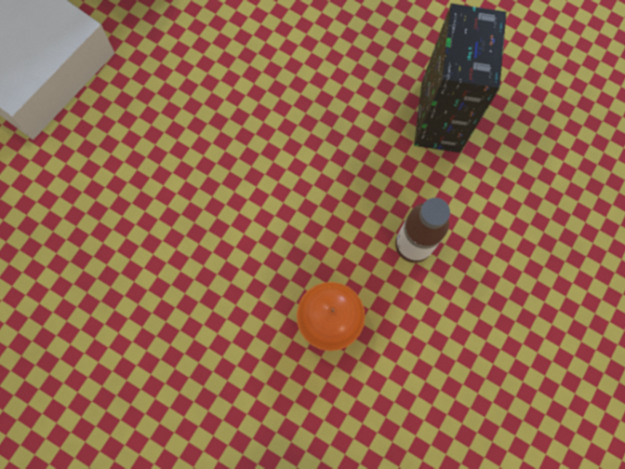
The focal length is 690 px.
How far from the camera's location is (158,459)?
0.769m

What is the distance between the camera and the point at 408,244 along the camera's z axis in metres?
0.779

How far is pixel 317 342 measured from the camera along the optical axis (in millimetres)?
758

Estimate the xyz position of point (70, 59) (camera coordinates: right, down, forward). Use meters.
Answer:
(-0.288, -0.209, 0.827)

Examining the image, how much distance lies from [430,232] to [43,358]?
1.513 ft

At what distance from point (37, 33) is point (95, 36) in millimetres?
66

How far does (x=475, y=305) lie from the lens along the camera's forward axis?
825 mm

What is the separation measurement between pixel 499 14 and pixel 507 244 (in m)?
0.275

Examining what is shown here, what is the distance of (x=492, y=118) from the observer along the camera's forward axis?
89.1 cm

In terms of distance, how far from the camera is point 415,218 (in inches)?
29.00

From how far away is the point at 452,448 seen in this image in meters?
0.780

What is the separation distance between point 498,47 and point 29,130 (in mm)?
558

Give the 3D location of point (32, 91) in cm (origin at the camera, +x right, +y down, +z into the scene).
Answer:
(-32.6, -16.6, 81.0)

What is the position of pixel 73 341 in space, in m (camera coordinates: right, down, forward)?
(-0.275, 0.124, 0.801)

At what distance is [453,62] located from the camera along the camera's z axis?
713 mm

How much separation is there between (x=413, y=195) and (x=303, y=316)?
0.219 meters

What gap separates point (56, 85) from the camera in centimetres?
83.6
